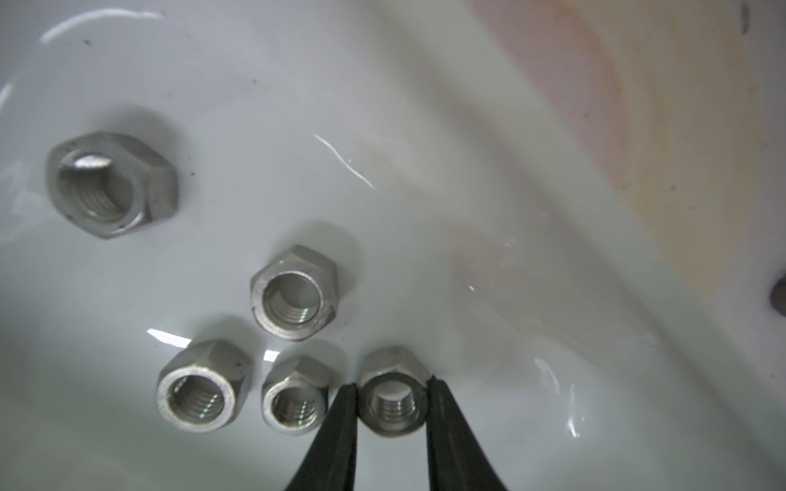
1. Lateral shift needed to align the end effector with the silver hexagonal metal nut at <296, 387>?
Left by 0.033 m.
